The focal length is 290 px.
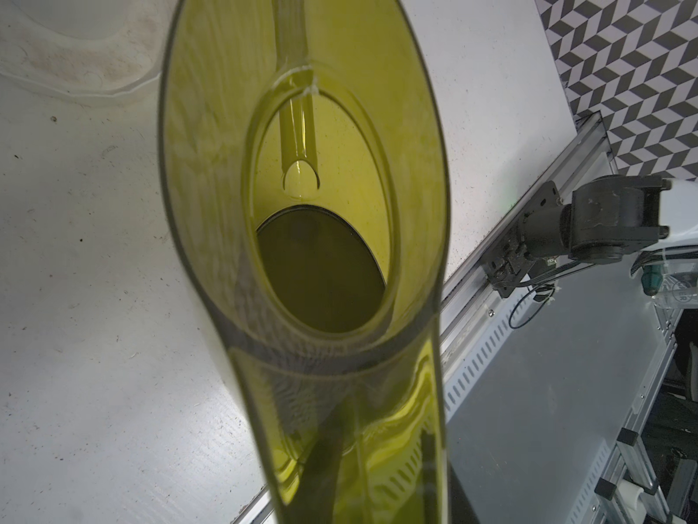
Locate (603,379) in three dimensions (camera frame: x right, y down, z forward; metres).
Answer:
(0.483, 0.207, 0.528)

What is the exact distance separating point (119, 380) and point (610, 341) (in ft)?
2.493

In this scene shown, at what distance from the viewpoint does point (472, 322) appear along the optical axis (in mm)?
387

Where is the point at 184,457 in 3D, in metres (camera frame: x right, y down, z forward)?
(-0.138, 0.154, 0.240)

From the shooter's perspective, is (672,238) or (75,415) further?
(672,238)

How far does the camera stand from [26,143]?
21.7cm

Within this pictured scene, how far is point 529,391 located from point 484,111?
394 millimetres

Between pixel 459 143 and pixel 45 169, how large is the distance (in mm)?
414

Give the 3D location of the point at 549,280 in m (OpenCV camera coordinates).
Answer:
(0.275, 0.023, 0.392)

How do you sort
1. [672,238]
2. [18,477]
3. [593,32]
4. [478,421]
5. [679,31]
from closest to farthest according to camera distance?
1. [18,477]
2. [672,238]
3. [478,421]
4. [679,31]
5. [593,32]

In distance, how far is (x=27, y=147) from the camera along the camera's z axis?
8.54 inches

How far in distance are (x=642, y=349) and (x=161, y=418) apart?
34.32 inches

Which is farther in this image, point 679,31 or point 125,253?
point 679,31

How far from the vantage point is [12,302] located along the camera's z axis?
0.206m

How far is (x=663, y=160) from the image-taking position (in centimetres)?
51.8

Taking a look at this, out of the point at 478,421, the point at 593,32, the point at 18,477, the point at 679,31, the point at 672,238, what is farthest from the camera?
the point at 593,32

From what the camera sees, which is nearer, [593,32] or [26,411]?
[26,411]

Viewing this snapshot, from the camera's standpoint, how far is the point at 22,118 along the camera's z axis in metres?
0.218

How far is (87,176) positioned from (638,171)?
32.25 inches

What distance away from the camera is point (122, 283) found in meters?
0.232

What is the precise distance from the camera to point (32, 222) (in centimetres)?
21.5

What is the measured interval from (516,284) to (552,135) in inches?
10.42

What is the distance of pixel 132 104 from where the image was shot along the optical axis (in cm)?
24.3
